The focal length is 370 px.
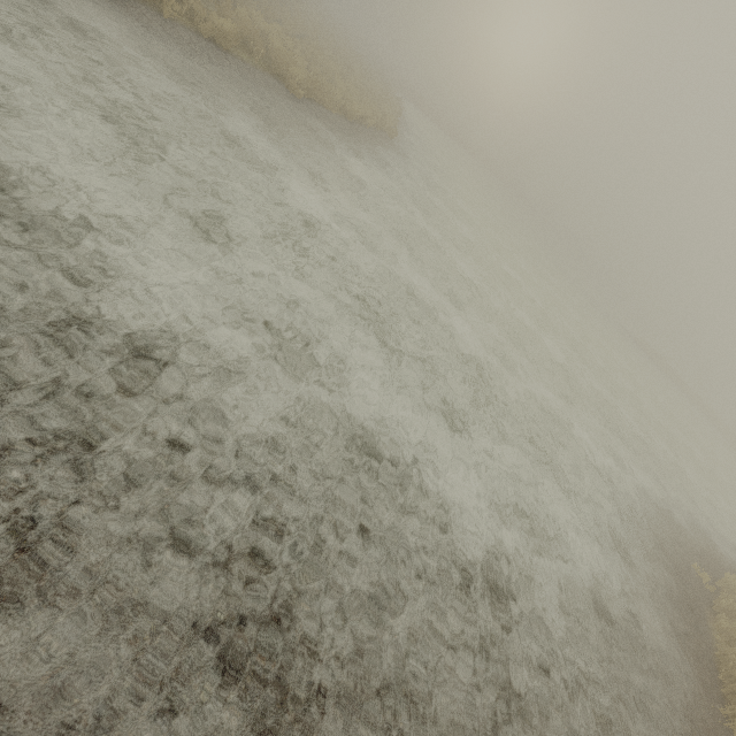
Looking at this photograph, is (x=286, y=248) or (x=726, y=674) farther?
(x=726, y=674)

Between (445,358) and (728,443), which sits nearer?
(445,358)

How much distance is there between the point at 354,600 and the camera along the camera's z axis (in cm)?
362

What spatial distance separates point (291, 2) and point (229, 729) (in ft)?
110

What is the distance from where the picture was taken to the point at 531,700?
4.22 meters

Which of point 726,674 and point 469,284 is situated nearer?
point 726,674

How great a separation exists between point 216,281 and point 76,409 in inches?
99.8

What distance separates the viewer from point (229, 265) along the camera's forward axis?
5.44 metres

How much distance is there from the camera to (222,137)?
761 cm

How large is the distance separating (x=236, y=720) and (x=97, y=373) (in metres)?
3.00

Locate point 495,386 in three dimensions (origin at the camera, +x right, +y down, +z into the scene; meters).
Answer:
(3.12, 0.47, 9.02)

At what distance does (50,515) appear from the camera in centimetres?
262

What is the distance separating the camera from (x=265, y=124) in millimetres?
9453

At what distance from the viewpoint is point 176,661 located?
101 inches

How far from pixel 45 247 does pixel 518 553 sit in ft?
23.7

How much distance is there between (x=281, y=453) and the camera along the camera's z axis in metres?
4.09

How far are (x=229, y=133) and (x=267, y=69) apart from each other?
6778 mm

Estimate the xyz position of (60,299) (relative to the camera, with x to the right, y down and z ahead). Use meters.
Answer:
(-2.98, -0.66, 3.57)

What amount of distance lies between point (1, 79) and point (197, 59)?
5.88m

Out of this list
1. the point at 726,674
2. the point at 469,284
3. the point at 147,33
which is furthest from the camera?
the point at 469,284

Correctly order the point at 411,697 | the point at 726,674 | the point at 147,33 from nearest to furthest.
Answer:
1. the point at 411,697
2. the point at 726,674
3. the point at 147,33

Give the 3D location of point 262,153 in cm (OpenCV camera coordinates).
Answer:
(-239, -488, 838)
